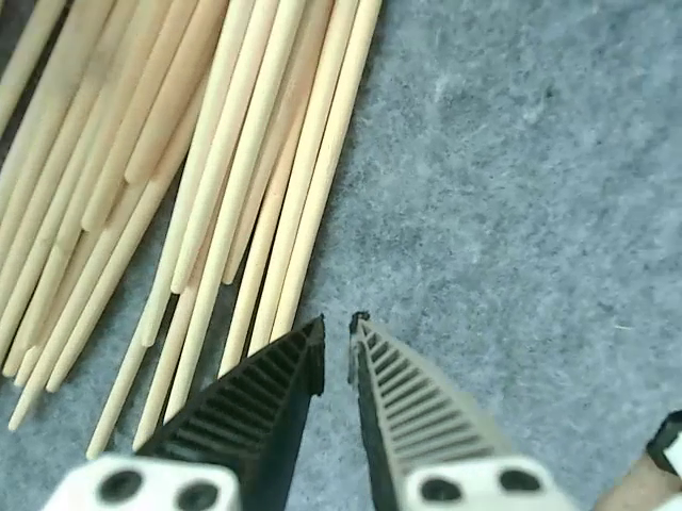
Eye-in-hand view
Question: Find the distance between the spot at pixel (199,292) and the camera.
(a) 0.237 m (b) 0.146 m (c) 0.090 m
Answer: (b) 0.146 m

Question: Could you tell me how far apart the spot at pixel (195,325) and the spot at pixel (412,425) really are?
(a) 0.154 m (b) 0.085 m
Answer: (b) 0.085 m

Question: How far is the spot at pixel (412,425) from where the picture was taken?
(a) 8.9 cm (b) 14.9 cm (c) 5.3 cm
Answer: (a) 8.9 cm

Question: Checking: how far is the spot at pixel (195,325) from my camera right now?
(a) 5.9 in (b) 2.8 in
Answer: (a) 5.9 in

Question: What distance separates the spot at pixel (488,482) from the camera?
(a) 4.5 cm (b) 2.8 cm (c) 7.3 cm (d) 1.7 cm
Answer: (c) 7.3 cm

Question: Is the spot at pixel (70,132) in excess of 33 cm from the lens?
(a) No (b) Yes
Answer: (a) No

